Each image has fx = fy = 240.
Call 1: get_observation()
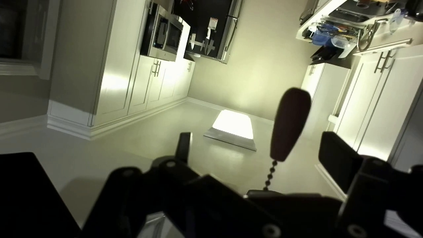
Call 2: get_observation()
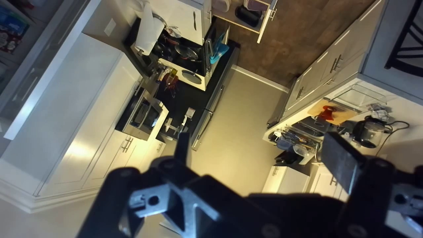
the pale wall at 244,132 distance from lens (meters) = 4.4
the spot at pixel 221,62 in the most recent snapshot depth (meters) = 3.6
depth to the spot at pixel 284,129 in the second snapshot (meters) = 3.7
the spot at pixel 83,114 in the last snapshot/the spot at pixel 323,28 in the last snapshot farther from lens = spot at pixel 323,28 in the last snapshot
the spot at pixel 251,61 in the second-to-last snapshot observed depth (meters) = 4.2
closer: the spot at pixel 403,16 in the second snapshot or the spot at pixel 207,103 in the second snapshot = spot at pixel 403,16 in the second snapshot
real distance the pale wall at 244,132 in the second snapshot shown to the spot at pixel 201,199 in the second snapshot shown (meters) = 4.4
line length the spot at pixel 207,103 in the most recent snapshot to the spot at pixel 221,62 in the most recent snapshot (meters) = 0.7
